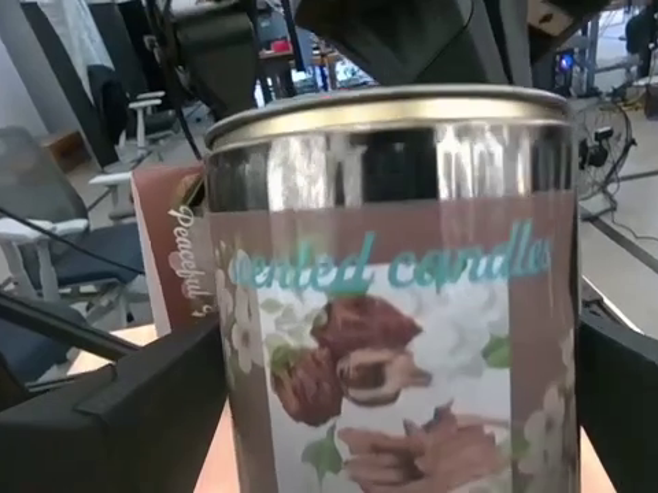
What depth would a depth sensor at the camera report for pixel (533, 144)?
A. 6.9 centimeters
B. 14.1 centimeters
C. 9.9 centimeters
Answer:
A
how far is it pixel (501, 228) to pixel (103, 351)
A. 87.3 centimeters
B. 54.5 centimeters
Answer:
B
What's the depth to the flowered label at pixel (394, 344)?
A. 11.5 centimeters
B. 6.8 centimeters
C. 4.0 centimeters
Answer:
B
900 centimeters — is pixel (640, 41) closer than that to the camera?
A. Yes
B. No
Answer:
A
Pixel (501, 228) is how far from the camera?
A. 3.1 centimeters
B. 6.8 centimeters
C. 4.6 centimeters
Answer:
B
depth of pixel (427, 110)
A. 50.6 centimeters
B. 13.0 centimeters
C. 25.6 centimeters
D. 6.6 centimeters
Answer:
D
